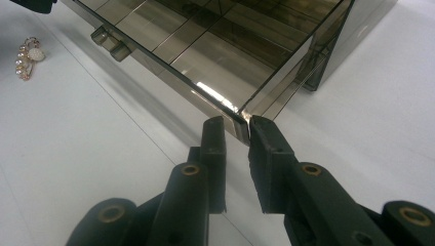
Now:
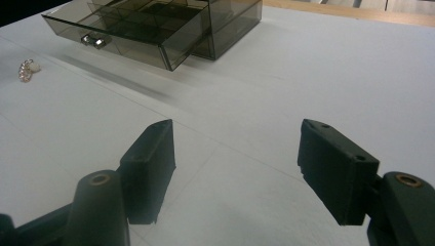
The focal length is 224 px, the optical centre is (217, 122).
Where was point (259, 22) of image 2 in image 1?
[395, 4]
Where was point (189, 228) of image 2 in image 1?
out of view
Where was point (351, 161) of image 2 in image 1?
on the gripper
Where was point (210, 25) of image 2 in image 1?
[333, 40]
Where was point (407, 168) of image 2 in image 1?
out of view
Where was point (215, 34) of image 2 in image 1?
[334, 53]
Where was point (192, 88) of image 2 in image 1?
hidden
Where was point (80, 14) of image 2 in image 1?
out of view
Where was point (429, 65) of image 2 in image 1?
out of view
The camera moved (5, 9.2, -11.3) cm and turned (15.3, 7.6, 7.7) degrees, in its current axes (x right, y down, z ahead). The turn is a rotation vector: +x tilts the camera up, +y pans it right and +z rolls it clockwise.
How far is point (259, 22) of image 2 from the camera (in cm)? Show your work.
Match in image 1: (395, 4)
Lens distortion: small
Without the rotation = (395, 4) rotated by (-15.3, -7.6, -7.7) degrees = (326, 62)
Parallax in x = 326 - 259 = 67 px
Pixels from centre = 326 - 217 = 109 px
Depth = (focal length · move right - pixels from centre · move ahead) / parallax = (224 · 5 - 109 · (-11.3)) / 67 = (1120 - (-1231.7)) / 67 = 2351.7 / 67 = 35.1 cm
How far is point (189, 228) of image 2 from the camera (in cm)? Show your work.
Match in image 1: out of view, so can't triangulate
Depth ≈ 14.8 cm
